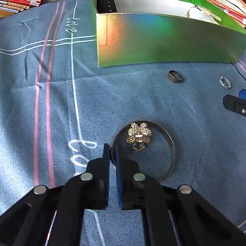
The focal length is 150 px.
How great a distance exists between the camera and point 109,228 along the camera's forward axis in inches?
3.94

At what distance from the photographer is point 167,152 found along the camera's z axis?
136 mm

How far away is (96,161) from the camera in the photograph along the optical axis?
0.10m

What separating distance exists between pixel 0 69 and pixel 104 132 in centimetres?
18.7

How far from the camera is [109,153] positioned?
108 mm

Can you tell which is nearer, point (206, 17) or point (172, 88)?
point (172, 88)

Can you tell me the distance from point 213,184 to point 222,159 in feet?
0.10

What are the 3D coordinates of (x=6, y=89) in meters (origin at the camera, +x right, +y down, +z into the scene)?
(-0.148, -0.039, 0.145)

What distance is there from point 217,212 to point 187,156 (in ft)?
0.28

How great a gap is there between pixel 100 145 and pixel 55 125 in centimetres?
4.9

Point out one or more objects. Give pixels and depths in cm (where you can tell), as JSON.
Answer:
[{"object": "dark band ring", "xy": [175, 76]}, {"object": "pearl flower brooch", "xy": [139, 137], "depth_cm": 12.9}, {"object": "thin metal bangle", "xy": [172, 150]}, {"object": "chain ring", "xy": [225, 82]}]

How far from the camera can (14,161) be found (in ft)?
0.37

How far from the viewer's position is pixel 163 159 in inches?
5.23

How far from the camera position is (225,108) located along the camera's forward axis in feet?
0.55

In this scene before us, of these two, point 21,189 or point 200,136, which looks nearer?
point 21,189

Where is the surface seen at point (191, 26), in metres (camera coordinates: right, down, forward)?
(0.083, -0.110, 0.135)

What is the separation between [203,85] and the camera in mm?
180

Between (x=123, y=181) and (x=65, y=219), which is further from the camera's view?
(x=123, y=181)
